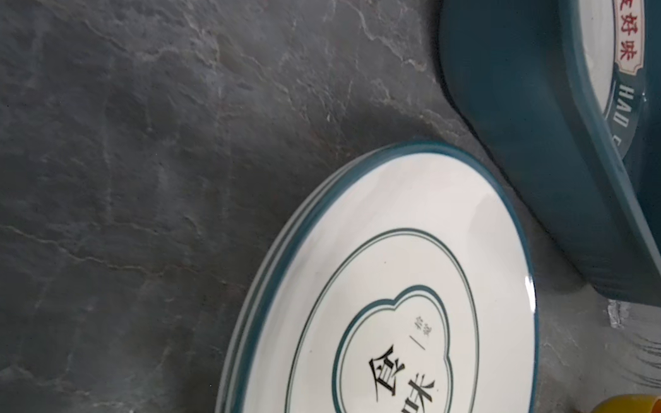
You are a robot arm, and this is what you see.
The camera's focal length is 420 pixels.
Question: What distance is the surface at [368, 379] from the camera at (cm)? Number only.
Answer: 17.1

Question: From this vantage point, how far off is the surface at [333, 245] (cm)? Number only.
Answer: 15.6

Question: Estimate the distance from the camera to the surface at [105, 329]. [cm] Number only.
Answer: 11.8

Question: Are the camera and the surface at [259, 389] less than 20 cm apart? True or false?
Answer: true

